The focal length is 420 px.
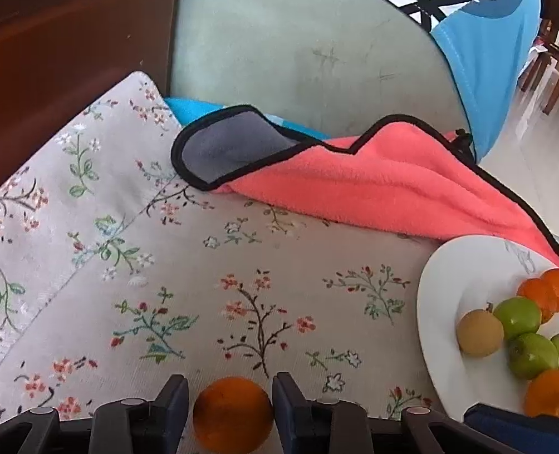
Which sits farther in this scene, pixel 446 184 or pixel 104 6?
pixel 446 184

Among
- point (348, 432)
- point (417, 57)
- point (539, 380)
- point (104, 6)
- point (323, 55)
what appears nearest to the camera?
point (348, 432)

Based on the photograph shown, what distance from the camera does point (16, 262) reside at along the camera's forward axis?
17.7cm

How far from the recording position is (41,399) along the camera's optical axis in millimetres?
146

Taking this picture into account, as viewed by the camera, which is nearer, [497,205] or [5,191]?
[5,191]

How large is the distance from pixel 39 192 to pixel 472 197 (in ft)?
0.96

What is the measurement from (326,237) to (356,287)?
4.2cm

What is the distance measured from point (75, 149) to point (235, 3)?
0.21 meters

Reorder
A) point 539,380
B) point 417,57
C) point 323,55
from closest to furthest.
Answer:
1. point 539,380
2. point 417,57
3. point 323,55

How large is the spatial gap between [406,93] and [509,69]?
0.10 m

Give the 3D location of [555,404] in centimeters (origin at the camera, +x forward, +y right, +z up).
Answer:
(17.2, 15.2, -8.7)

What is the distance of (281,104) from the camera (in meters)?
0.38

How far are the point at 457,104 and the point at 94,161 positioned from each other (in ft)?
0.96

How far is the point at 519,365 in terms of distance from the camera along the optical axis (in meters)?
0.20

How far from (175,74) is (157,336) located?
0.30 metres

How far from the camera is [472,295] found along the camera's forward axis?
0.25 metres

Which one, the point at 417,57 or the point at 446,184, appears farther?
the point at 417,57

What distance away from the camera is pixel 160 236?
234 millimetres

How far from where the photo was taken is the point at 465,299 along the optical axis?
0.791ft

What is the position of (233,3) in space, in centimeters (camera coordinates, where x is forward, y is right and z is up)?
(33.5, -3.6, 20.3)

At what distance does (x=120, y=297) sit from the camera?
19.5cm

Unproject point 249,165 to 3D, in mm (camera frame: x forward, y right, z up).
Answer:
(252, -18, 38)

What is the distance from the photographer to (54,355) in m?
0.16
